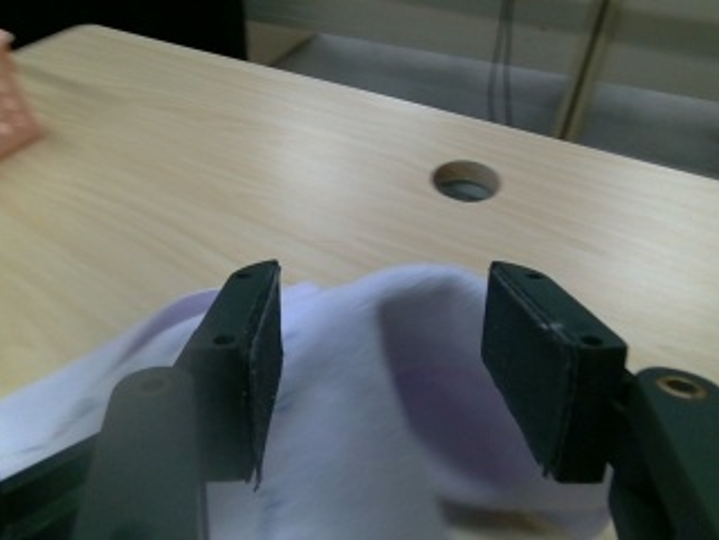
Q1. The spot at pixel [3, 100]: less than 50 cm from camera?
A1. Yes.

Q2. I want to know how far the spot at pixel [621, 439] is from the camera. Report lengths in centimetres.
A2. It's 6.9 cm away.

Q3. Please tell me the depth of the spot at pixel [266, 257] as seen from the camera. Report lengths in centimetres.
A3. 30.7 cm, roughly.

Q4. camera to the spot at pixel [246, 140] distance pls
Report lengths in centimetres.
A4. Somewhere near 40.2 cm.

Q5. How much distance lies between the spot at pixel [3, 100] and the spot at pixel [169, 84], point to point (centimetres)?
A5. Straight line: 14.6 cm.

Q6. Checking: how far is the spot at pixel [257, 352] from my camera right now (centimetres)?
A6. Somewhere near 7.4 cm.

